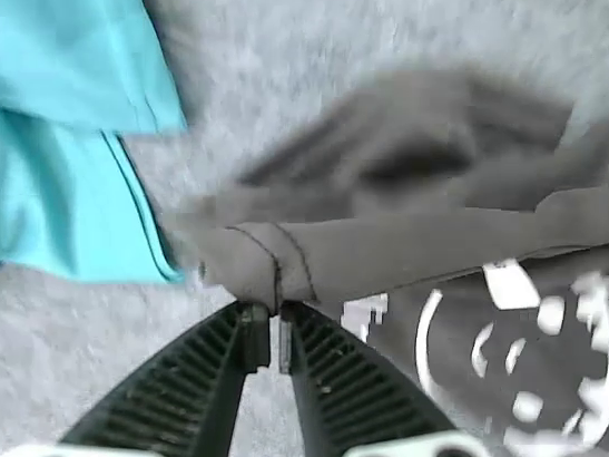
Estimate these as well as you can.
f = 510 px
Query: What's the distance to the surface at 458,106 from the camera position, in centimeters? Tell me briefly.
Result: 20.4 cm or so.
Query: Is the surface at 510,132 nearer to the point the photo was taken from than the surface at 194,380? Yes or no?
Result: No
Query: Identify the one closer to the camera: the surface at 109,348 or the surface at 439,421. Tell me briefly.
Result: The surface at 439,421.
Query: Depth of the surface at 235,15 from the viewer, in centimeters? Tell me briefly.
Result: About 20.9 cm from the camera.
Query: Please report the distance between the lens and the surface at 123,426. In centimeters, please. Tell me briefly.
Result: About 8.4 cm.
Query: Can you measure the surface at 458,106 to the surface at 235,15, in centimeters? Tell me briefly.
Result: Roughly 9.9 cm in a straight line.
